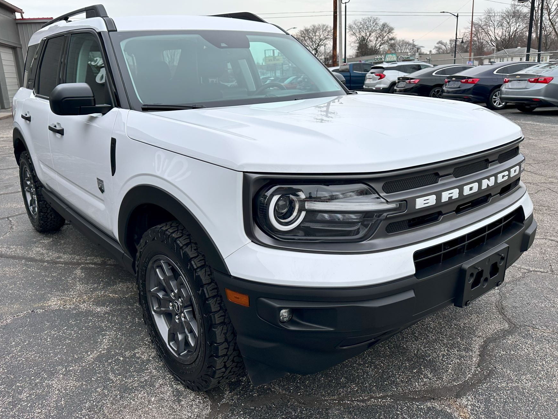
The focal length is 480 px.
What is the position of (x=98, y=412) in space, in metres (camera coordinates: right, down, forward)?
(-0.83, 0.94, 2.22)

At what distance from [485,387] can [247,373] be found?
1.15 meters

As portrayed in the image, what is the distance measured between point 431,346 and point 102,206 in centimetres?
205

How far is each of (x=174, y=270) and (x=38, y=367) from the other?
102cm

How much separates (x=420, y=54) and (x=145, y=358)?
258 feet

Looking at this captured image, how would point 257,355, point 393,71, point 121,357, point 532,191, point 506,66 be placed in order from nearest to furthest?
1. point 257,355
2. point 121,357
3. point 532,191
4. point 506,66
5. point 393,71

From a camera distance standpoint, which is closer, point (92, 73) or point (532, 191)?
point (92, 73)

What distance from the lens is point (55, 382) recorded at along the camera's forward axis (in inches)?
96.2

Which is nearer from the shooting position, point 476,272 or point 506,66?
point 476,272

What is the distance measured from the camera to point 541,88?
40.3 ft

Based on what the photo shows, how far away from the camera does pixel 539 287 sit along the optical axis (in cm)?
339

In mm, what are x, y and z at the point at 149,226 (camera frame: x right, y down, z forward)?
(-681, 90, 2516)

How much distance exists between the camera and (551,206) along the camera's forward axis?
5.16 metres

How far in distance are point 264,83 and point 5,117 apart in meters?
19.7

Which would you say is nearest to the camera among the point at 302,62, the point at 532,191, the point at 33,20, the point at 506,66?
the point at 302,62

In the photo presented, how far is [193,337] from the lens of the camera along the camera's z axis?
224 cm

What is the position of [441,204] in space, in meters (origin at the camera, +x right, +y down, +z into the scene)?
(0.64, -0.02, 1.93)

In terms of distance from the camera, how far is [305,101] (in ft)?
9.49

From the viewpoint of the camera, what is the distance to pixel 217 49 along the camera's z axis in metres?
3.10

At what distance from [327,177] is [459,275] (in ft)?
2.35

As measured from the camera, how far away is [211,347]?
2061 millimetres

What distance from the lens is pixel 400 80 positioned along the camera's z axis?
1685 cm

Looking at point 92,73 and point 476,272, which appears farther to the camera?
point 92,73
